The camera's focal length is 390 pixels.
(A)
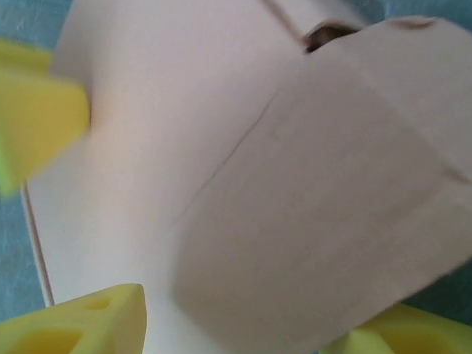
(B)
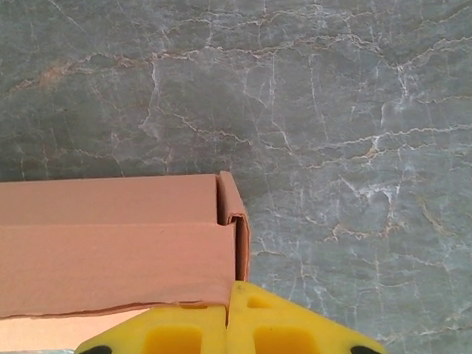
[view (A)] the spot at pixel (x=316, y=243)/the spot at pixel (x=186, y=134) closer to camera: the spot at pixel (x=316, y=243)
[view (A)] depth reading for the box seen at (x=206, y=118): 91 mm
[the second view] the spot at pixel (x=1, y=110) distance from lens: 228 mm
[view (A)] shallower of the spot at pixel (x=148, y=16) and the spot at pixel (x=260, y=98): the spot at pixel (x=260, y=98)
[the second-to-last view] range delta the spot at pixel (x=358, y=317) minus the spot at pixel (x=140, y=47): -37 mm
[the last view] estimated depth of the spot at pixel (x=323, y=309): 242 mm
